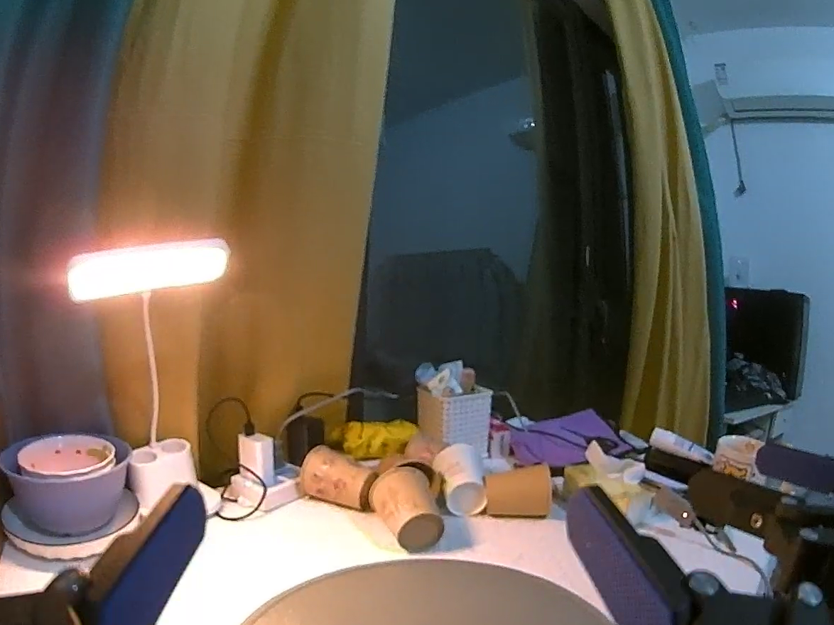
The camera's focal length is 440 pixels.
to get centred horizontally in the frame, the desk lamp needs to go right.
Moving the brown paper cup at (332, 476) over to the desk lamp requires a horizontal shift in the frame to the left.
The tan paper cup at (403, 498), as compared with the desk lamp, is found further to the right in the image.
